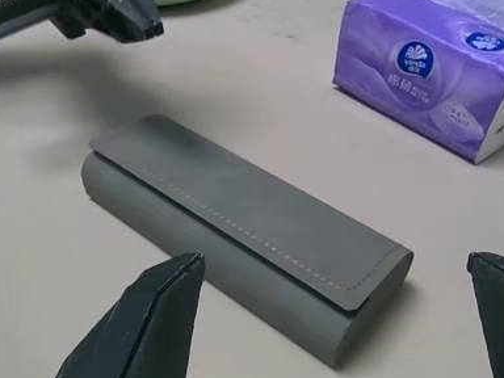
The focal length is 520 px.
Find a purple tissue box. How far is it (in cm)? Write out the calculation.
Position in the image: (456, 79)
Edges: (429, 137), (464, 13)
Apparent span = √((464 - 429)² + (137 - 13)²) = 129 px
Actual span ≈ 7.6 cm
Distance from the camera = focal length · actual span / apparent span = 520 · 7.6 / 129 = 30.6 cm
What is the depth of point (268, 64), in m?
0.385
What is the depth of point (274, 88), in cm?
35.9
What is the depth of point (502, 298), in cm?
10.6
